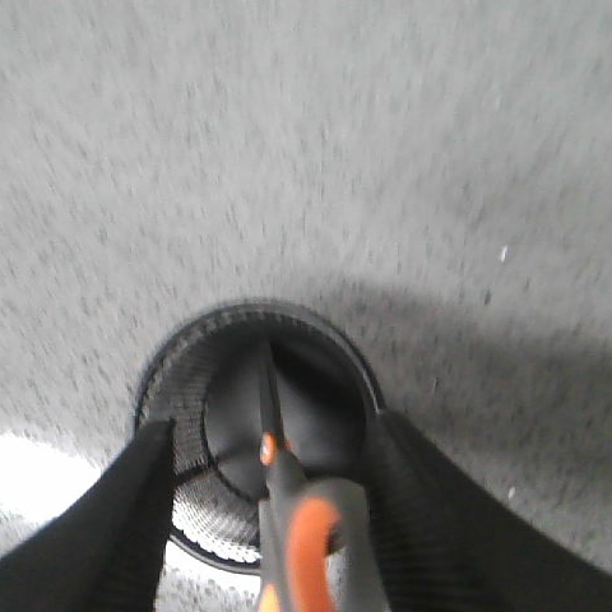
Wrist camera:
### Is the scissors at column 309, row 537 positioned less than 3 cm from the arm's fingertips?
Options: No | Yes
Yes

